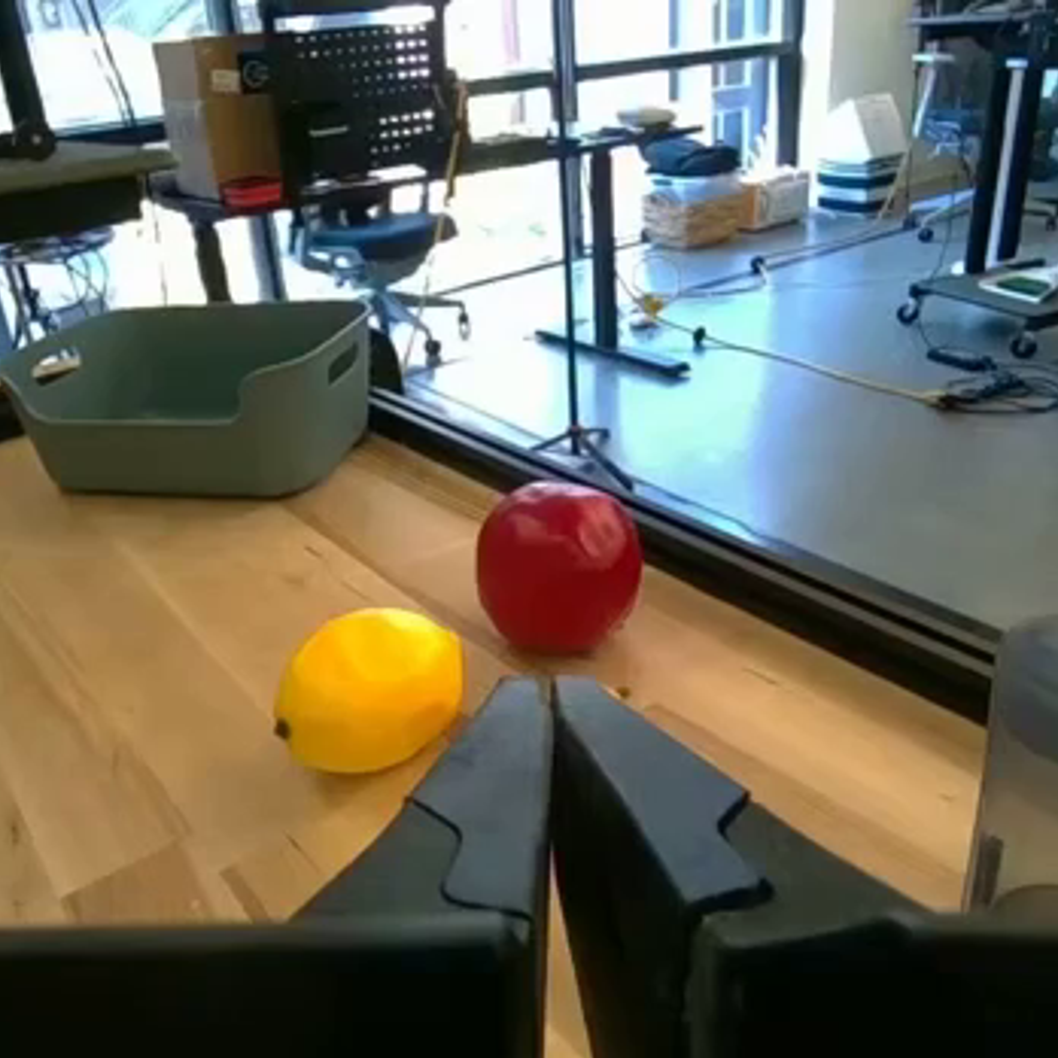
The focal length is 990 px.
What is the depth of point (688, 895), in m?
0.061
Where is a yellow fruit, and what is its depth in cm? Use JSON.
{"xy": [372, 682], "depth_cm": 31.8}
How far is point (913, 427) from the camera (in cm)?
283.4
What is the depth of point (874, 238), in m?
4.844
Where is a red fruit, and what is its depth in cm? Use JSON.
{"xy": [560, 563], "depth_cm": 36.8}
